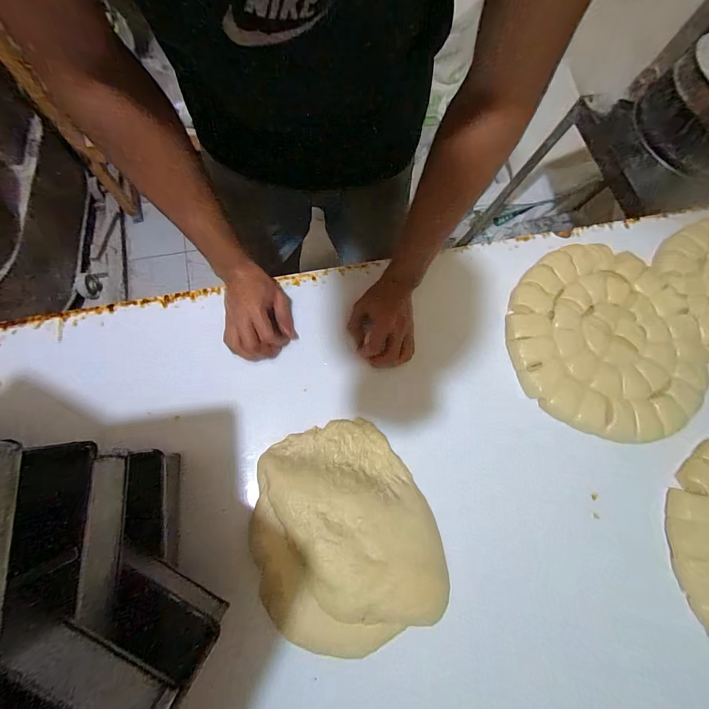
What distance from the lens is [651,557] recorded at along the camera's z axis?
17.78 inches

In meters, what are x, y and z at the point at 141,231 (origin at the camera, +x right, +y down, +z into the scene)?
(-0.968, -0.559, 1.474)

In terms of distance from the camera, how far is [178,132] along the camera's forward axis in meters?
0.37

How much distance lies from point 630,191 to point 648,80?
304 millimetres

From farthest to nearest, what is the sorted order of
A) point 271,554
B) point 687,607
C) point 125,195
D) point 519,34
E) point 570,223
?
1. point 125,195
2. point 570,223
3. point 687,607
4. point 271,554
5. point 519,34

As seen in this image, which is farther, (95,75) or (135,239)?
(135,239)

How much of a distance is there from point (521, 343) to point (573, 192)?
3.750 ft

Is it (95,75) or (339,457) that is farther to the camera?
(339,457)

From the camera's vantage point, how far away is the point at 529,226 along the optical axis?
1.19m

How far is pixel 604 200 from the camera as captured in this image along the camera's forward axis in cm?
121.3

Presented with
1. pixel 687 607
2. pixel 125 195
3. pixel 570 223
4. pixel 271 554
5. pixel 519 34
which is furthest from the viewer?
pixel 125 195

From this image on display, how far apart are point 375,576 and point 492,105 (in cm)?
49.6

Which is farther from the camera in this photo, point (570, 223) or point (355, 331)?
point (570, 223)

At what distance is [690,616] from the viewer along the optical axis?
42.5cm

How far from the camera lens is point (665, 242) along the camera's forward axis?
24.23 inches

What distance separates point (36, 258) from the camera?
1111 millimetres

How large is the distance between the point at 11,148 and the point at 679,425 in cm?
191.7

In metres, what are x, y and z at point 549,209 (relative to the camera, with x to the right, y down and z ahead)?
(0.766, -0.569, 1.270)

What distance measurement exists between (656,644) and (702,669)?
0.05m

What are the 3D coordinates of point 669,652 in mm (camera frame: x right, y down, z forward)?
(403, 382, 415)

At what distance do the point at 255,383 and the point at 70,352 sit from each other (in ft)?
0.85

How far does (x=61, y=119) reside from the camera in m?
1.03

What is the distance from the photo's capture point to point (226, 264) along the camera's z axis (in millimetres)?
449
